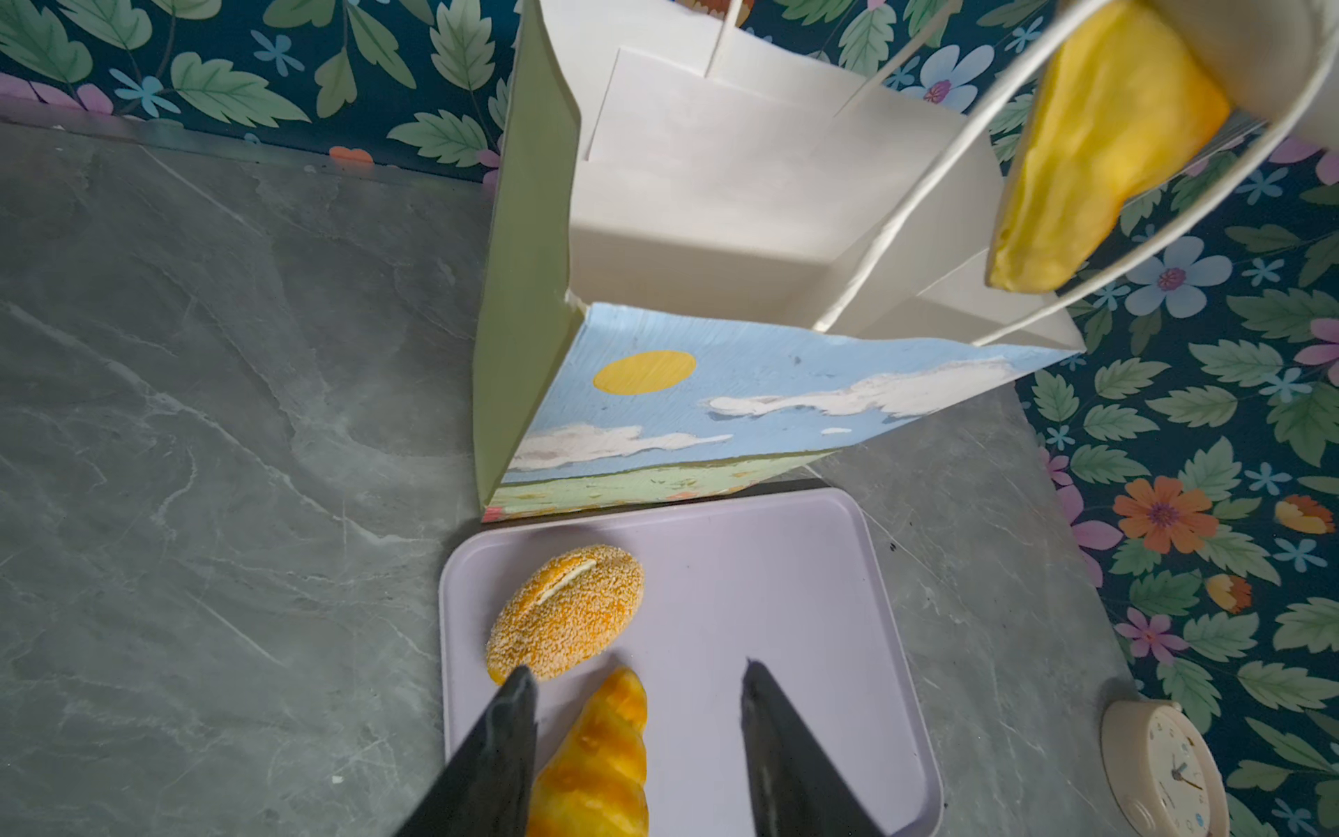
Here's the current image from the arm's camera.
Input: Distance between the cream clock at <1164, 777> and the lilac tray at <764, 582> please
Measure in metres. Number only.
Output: 0.476
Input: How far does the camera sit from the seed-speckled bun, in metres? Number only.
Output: 0.289
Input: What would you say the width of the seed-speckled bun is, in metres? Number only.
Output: 0.059
